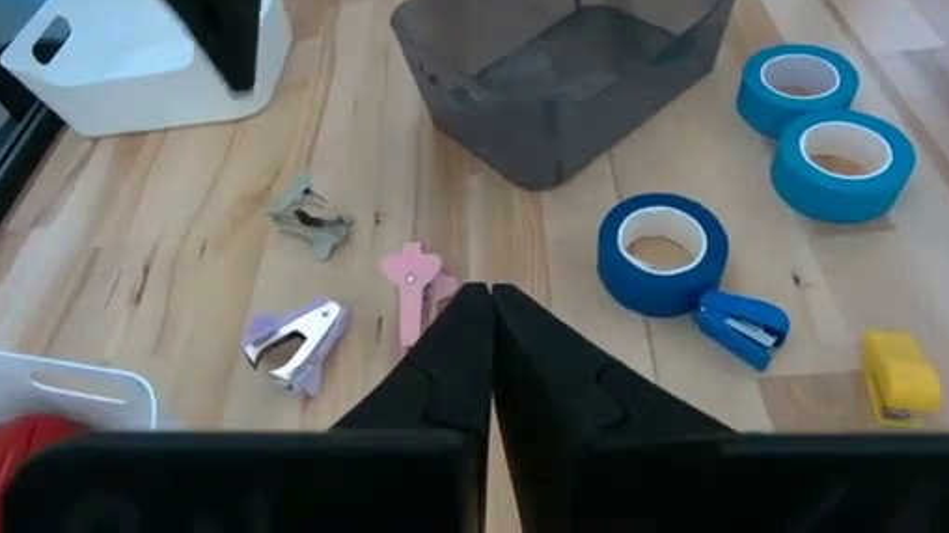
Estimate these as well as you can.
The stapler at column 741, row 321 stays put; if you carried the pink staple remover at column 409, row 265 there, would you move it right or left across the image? right
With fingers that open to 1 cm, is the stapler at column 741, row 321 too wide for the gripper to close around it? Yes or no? yes
